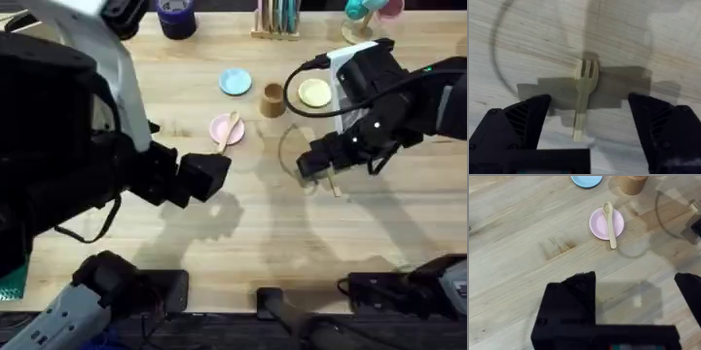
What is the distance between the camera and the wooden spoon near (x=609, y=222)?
39.3 cm
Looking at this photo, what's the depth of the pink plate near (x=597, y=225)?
40.7 cm
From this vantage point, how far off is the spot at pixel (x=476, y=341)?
37.3 cm
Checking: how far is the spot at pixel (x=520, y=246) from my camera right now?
40.8 cm
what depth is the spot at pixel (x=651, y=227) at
40.7 cm
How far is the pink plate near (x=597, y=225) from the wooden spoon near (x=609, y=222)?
2.9 cm
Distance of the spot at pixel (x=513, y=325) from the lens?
37.7 cm
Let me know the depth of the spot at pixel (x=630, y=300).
37.8 cm
